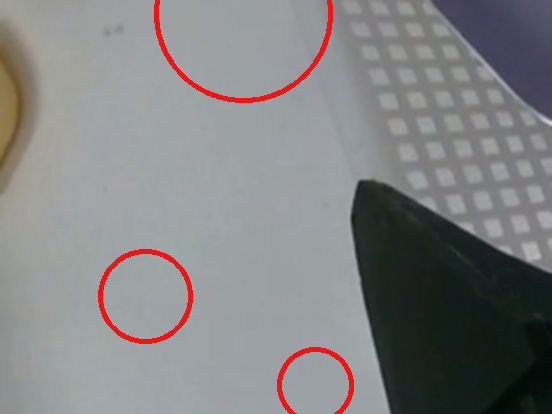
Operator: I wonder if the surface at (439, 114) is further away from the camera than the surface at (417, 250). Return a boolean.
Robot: true
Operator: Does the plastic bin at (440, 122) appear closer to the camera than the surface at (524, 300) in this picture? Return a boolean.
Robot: false
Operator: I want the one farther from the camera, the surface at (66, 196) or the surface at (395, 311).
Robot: the surface at (66, 196)
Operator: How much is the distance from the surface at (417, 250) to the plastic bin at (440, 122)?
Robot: 20.2 centimeters
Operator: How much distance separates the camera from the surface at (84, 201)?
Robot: 58.3 centimeters
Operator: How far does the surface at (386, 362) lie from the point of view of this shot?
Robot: 13.7 centimeters
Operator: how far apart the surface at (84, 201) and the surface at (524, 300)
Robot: 51.7 centimeters
